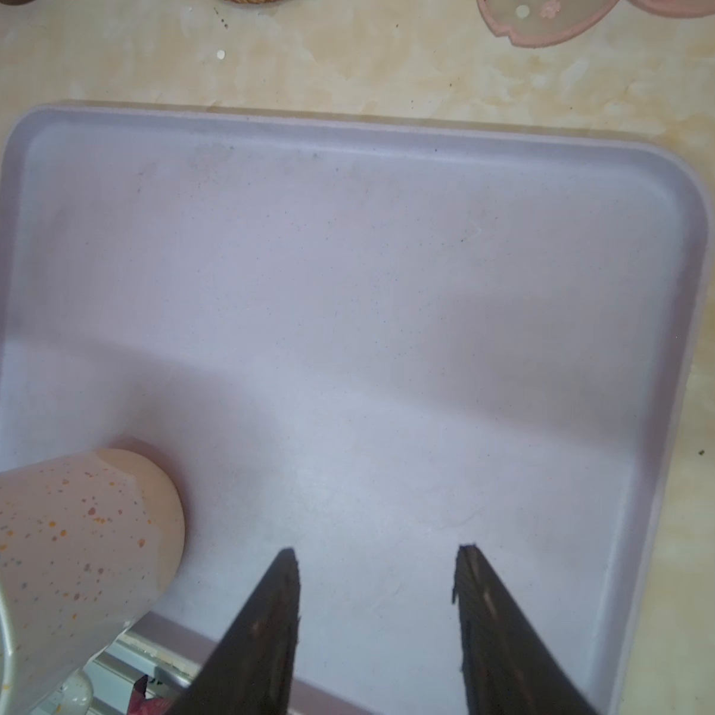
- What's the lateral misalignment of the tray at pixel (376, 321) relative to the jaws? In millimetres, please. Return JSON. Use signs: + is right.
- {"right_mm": 2}
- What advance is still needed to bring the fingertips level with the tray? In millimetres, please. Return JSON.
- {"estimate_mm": 119}
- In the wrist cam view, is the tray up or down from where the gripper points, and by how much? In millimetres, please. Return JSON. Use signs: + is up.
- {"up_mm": 7}
